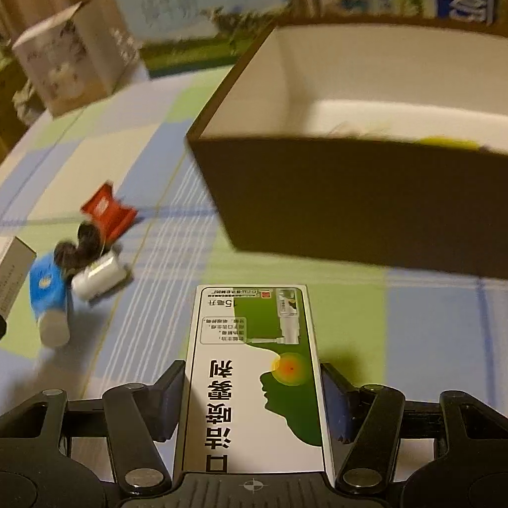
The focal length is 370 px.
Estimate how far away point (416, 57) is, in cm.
32.5
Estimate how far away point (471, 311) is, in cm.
23.6
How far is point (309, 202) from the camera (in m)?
0.24
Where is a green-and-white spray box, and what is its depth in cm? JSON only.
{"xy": [254, 370], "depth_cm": 12.5}
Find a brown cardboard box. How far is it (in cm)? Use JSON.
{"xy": [418, 216], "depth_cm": 21.9}
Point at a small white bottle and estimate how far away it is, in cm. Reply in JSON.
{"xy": [102, 278], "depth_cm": 30.9}
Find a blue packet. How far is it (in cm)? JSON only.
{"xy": [47, 286], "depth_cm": 33.6}
